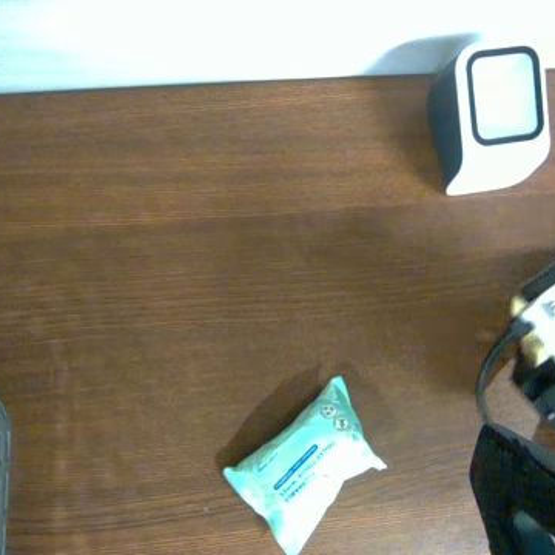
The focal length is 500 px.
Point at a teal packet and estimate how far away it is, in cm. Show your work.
Pixel: (287, 478)
Endpoints: (258, 513), (362, 427)
Size in pixels = sqrt((362 - 258)^2 + (513 - 427)^2) = 135 px
Physical size: about 11.2 cm
Depth = focal length * physical size / size in pixels = 500 * 11.2 / 135 = 41.5 cm
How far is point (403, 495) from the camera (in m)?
0.445
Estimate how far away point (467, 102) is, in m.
0.452
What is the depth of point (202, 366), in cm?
45.9
